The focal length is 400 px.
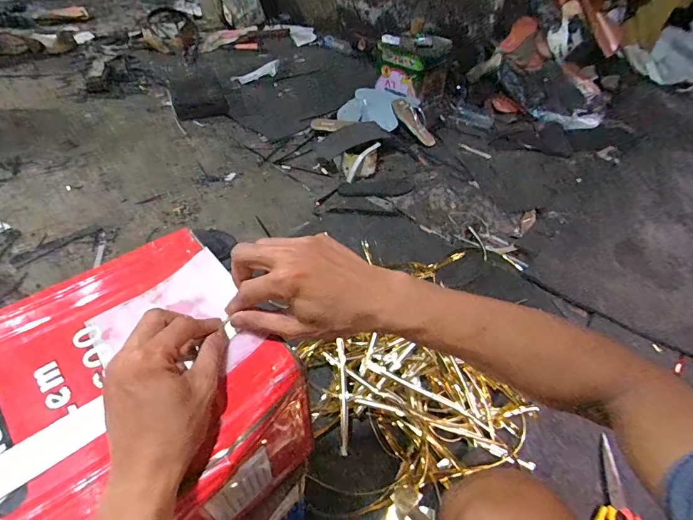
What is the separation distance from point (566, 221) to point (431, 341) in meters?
1.02

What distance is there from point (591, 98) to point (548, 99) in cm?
15.8

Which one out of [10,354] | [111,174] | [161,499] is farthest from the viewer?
[111,174]

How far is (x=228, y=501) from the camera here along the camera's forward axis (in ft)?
1.26

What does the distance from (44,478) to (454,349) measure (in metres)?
0.33

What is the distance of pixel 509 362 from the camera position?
12.96 inches

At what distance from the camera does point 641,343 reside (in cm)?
90.8

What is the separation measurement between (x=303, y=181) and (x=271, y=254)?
102.8 cm

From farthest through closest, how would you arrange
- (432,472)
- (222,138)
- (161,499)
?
1. (222,138)
2. (432,472)
3. (161,499)

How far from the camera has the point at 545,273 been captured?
1042 millimetres

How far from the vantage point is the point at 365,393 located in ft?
2.51

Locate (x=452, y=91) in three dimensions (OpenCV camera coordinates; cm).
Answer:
(43.0, -68.4, 161.9)

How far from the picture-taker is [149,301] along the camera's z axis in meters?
0.40

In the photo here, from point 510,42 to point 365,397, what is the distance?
4.806 ft

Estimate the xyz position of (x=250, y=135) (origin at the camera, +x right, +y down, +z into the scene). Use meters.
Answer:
(-0.366, -0.479, 1.531)

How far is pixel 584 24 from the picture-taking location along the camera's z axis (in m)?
1.42

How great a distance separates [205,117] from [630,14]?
161.1cm

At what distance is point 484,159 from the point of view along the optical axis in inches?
57.85

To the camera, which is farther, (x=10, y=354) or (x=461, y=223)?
(x=461, y=223)

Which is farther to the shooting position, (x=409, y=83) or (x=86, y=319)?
(x=409, y=83)

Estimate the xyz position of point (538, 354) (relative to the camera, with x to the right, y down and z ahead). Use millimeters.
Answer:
(157, 77, 326)

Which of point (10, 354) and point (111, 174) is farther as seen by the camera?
point (111, 174)

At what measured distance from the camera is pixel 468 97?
1.58 metres
